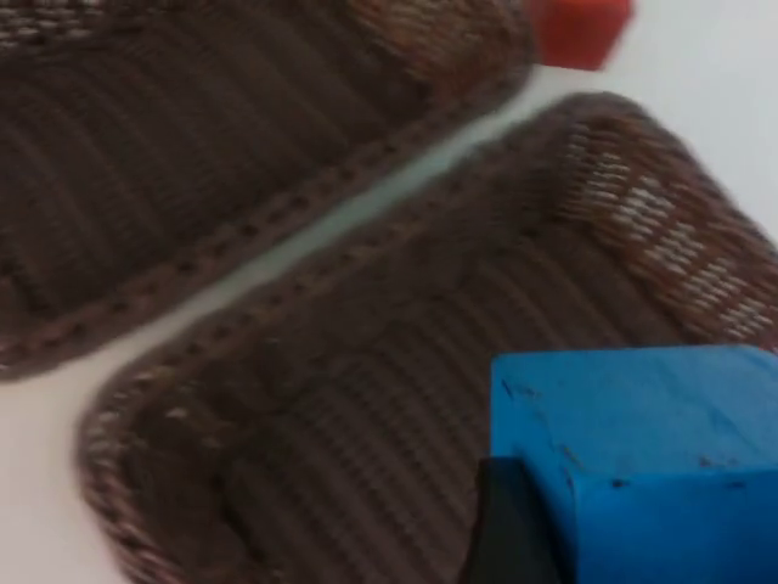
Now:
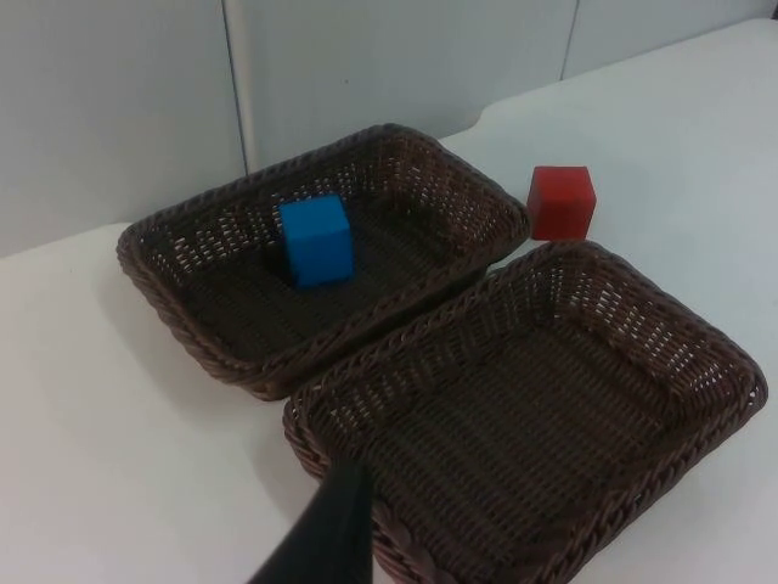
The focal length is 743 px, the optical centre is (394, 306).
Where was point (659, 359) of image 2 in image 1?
[708, 312]
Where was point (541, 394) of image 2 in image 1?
hidden
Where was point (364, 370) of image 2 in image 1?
[235, 343]
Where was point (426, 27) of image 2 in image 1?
out of view
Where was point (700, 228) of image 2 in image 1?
[768, 64]
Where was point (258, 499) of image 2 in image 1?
[48, 536]
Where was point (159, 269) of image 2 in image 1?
out of view
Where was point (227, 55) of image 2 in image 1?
out of view
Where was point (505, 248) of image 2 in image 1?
[496, 106]
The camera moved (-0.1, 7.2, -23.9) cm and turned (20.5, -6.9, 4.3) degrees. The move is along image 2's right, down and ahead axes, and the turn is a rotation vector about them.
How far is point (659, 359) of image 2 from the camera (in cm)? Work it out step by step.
In image 1: (708, 312)
Lens distortion: small
Corrected for the turn = (708, 312) rotated by (-20.5, 6.9, -4.3) degrees = (857, 569)
Disparity in y = 569 - 359 = 210 px
Pixels from centre = 569 - 306 = 263 px
Depth = (focal length · move down - pixels from centre · move ahead) / disparity = (743 · 7.2 - 263 · (-23.9)) / 210 = (5349.6 - (-6285.7)) / 210 = 11635.3 / 210 = 55.4 cm
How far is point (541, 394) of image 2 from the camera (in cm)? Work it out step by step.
In image 1: hidden, so can't triangulate
Depth ≈ 55.1 cm
